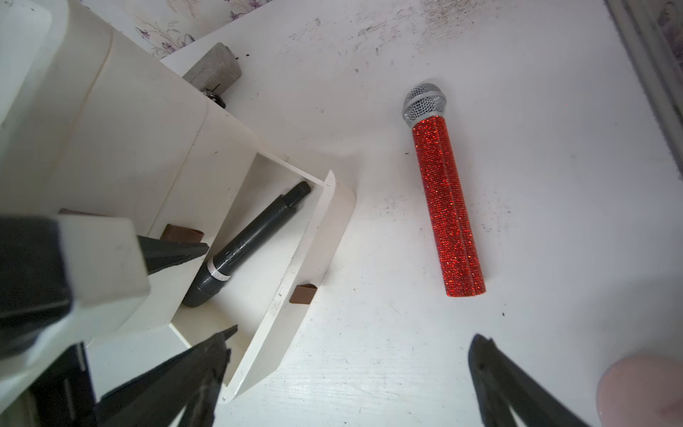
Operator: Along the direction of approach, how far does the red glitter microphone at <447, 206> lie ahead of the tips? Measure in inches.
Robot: About 6.7 inches.
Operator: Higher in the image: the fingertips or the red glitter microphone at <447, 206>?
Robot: The red glitter microphone at <447, 206>.
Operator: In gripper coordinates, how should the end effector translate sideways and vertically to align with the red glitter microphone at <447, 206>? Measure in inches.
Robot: Right by 4.3 inches, then down by 0.8 inches.
